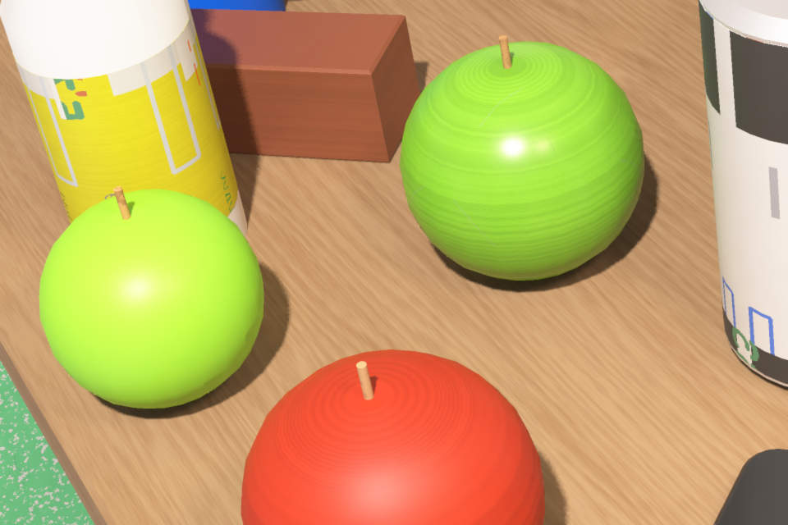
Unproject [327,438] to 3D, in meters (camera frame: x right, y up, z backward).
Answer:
(-0.016, -0.042, -0.451)

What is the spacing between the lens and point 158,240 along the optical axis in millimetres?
541

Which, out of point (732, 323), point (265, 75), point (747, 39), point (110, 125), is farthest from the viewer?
point (265, 75)

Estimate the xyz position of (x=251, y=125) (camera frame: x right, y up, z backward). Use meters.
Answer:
(-0.050, 0.048, -0.664)

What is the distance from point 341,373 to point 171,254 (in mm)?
92

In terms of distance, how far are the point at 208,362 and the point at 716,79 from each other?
16.7cm

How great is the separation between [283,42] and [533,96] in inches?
5.24

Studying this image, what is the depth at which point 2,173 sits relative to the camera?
0.692 metres

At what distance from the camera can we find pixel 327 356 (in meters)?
0.581

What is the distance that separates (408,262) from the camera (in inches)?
24.04

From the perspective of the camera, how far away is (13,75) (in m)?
0.746

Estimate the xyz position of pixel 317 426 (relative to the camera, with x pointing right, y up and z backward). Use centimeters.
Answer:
(-1.8, -3.9, -45.5)

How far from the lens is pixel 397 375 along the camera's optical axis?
1.519 ft

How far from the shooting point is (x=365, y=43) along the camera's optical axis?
648 millimetres

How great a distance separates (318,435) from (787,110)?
5.55 inches

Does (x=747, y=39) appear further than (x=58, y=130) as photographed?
No

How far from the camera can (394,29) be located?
0.652 meters

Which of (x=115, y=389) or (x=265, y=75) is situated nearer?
(x=115, y=389)

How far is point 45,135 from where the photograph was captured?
595 millimetres

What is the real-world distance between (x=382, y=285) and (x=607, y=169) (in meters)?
0.089

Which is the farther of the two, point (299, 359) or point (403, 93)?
point (403, 93)

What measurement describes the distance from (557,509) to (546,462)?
0.061 feet

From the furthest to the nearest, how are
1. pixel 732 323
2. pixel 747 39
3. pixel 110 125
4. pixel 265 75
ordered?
pixel 265 75, pixel 110 125, pixel 732 323, pixel 747 39
